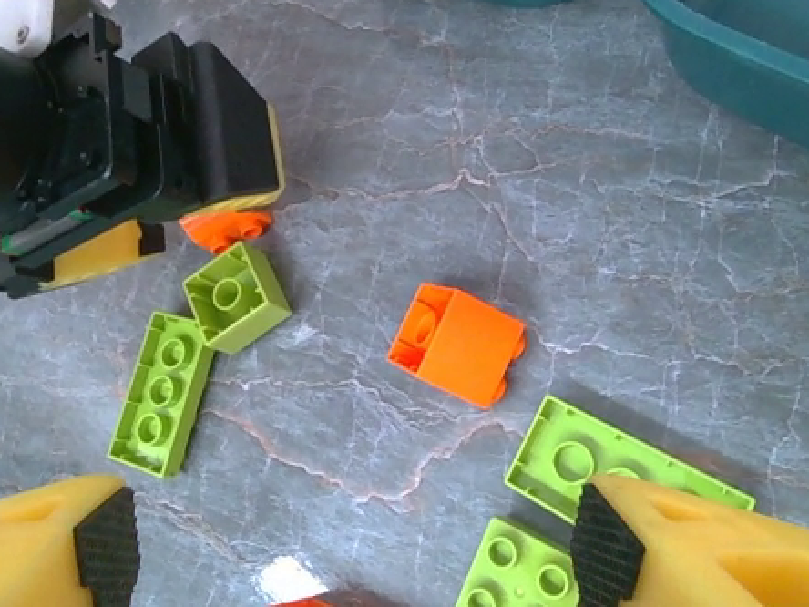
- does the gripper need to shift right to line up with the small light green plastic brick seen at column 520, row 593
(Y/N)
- Y.
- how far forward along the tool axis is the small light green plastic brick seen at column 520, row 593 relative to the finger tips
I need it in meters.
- Looks like 0.07 meters.
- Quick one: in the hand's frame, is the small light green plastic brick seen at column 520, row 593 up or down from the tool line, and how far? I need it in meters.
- It's 0.11 meters down in the gripper's frame.
